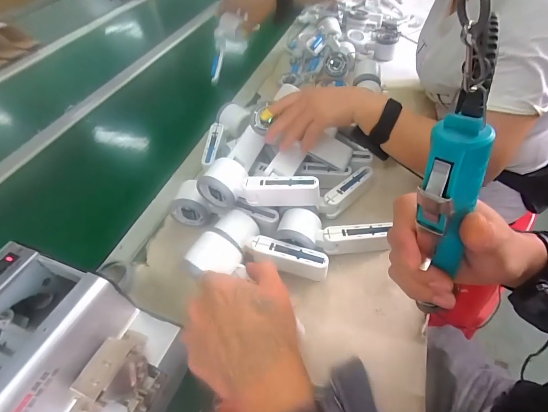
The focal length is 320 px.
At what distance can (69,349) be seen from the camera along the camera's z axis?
29.1 centimetres

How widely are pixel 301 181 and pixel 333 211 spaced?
0.084m

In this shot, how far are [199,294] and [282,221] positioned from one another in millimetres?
185

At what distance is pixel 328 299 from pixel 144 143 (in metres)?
1.423

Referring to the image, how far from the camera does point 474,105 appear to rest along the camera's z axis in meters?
0.163

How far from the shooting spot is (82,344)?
0.303 m

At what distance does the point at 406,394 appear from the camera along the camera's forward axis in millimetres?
342

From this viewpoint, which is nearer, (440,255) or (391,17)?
(440,255)

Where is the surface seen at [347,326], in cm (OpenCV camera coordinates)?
(8.9, 14.2, 38.7)

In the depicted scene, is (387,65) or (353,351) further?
(387,65)

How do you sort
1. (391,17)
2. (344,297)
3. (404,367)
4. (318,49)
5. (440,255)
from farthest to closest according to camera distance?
(391,17) > (318,49) > (344,297) > (404,367) > (440,255)

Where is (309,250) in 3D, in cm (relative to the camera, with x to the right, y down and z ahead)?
(4.7, 5.7, 41.5)

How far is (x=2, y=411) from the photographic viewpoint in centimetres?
25.3

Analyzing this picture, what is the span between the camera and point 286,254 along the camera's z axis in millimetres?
414

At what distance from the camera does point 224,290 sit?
29.1cm

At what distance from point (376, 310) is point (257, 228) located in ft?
0.613

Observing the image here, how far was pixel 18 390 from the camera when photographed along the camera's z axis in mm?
260

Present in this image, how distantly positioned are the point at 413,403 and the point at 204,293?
24.7 centimetres

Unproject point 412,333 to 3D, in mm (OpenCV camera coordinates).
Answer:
(165, 150, 377)

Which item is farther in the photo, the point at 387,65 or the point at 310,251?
the point at 387,65

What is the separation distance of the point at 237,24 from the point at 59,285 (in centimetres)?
60.8

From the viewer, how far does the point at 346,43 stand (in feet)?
2.396

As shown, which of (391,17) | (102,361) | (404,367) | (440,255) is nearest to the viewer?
(440,255)
